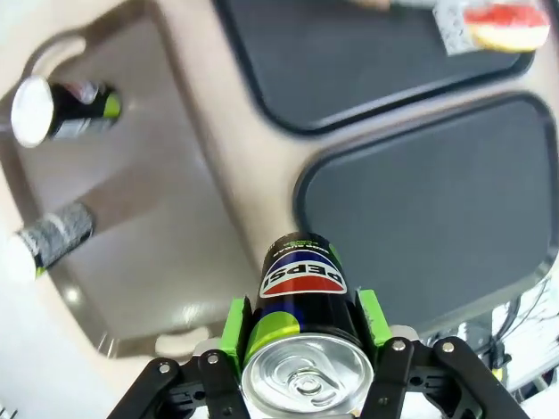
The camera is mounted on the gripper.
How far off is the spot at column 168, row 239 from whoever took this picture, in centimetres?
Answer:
33.8 cm
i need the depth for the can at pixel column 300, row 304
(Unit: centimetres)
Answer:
12.5 cm
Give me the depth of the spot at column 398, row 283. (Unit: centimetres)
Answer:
36.8 cm
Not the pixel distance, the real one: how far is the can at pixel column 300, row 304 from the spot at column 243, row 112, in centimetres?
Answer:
22.6 cm
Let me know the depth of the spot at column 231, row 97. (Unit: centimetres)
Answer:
29.9 cm
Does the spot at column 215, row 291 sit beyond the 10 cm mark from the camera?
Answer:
yes
